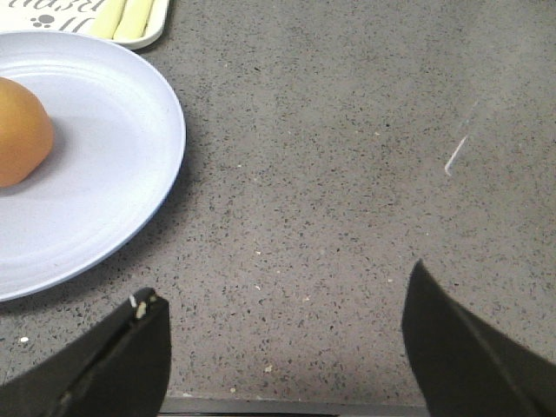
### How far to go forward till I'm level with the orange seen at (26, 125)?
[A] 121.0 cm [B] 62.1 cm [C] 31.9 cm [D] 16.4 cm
[D] 16.4 cm

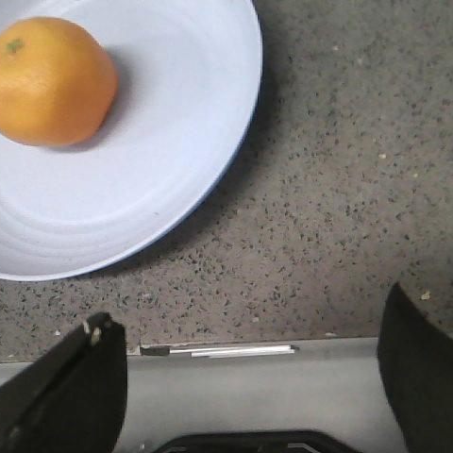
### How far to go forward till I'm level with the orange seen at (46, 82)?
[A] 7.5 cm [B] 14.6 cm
[B] 14.6 cm

